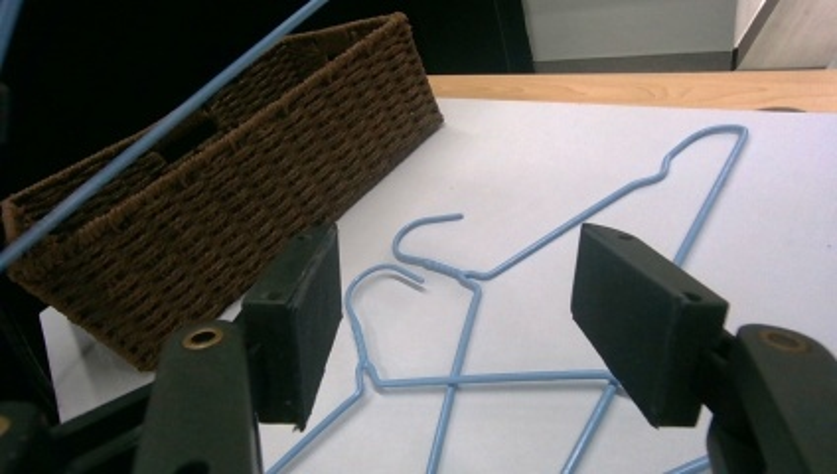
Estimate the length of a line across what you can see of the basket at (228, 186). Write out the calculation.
Actual size ~ 36.5 cm
Opposite edges: (75, 322), (411, 44)
Apparent size = sqrt((411 - 75)**2 + (322 - 44)**2) = 436 px
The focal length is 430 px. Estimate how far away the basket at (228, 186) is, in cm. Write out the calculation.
Distance from the camera = focal length * actual size / apparent size = 430 * 36.5 / 436 = 36.0 cm
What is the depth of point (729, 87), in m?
0.38
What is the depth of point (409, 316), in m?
0.29
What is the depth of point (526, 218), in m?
0.32
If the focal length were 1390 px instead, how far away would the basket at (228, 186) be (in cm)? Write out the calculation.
Distance from the camera = focal length * actual size / apparent size = 1390 * 36.5 / 436 = 116.4 cm
